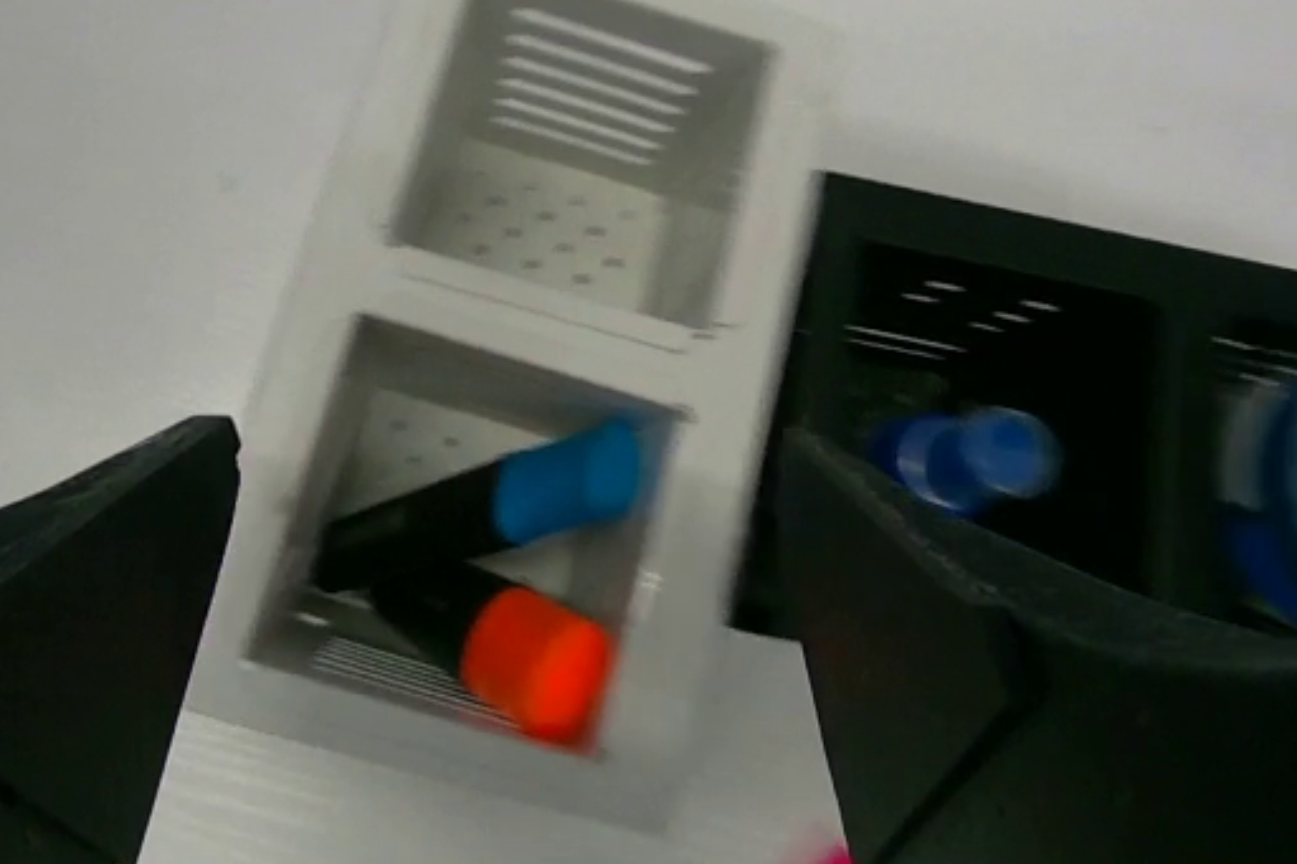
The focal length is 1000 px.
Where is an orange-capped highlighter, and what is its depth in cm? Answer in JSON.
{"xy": [535, 660], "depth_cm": 20.6}
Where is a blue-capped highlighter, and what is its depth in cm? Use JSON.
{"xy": [581, 480], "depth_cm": 23.2}
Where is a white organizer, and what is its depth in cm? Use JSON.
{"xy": [558, 239], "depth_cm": 33.1}
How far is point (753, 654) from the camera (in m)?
0.333
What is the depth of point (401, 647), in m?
0.285
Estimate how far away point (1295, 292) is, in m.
0.238
